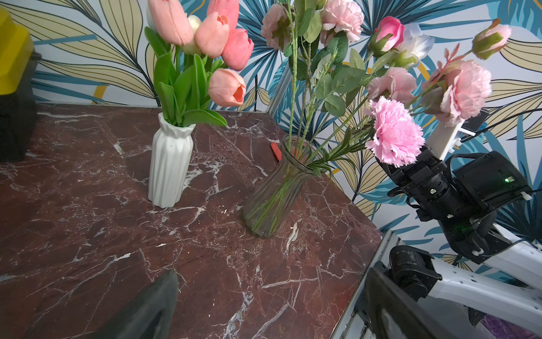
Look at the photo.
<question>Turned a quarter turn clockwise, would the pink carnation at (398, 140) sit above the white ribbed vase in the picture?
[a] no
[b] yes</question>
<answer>a</answer>
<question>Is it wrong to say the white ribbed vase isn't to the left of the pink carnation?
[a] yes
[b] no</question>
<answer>a</answer>
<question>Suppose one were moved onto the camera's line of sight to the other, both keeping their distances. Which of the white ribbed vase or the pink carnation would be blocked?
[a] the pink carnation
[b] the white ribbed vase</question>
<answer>b</answer>
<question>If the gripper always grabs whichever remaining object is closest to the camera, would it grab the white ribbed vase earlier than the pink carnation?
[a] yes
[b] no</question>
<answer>b</answer>
